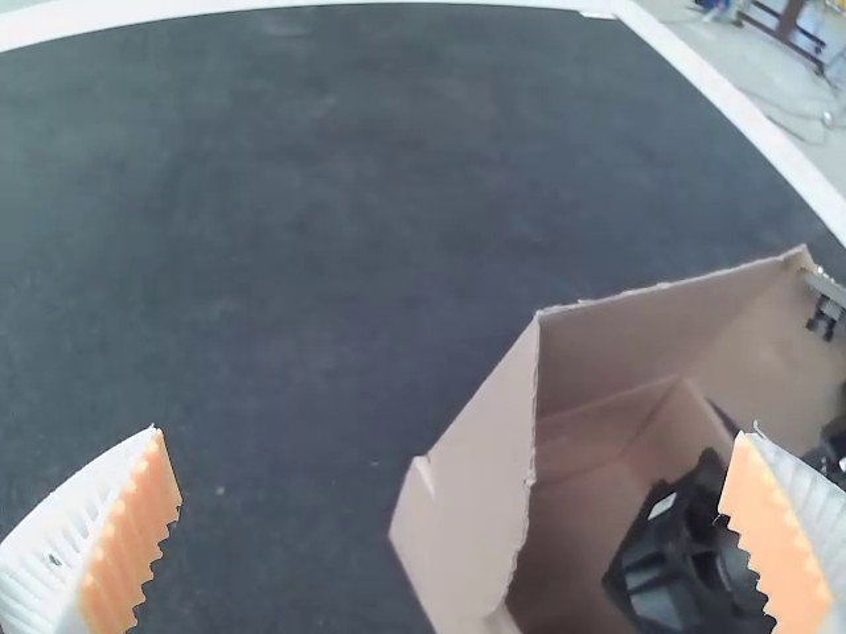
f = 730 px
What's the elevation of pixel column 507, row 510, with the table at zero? 155 millimetres
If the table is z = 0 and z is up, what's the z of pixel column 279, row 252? 0 millimetres
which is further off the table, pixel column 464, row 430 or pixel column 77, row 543 pixel column 77, row 543
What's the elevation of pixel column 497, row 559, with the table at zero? 135 millimetres
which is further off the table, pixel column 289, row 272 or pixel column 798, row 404 pixel column 798, row 404
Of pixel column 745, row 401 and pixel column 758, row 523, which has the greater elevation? pixel column 758, row 523
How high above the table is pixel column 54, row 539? 270 millimetres
